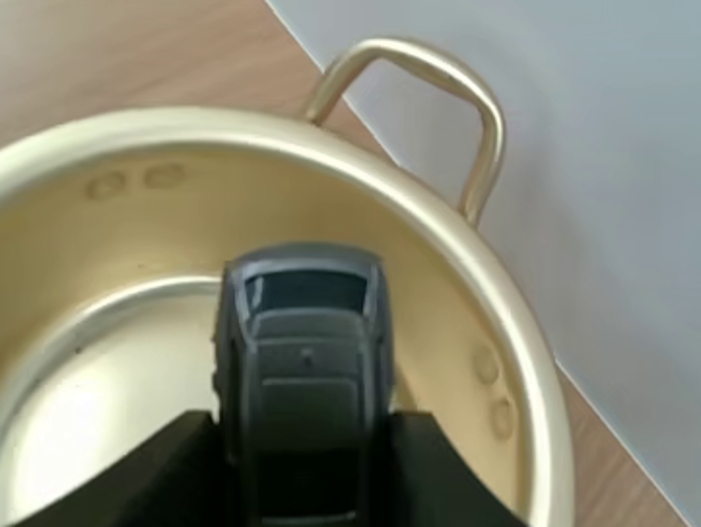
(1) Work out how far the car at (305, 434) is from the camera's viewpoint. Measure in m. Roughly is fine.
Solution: 0.11
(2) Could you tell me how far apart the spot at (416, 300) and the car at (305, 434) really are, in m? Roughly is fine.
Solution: 0.09
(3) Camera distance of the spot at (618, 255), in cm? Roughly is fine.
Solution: 22
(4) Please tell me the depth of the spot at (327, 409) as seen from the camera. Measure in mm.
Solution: 108
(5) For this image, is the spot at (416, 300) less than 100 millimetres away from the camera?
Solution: No.
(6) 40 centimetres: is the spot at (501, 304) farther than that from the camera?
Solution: No.
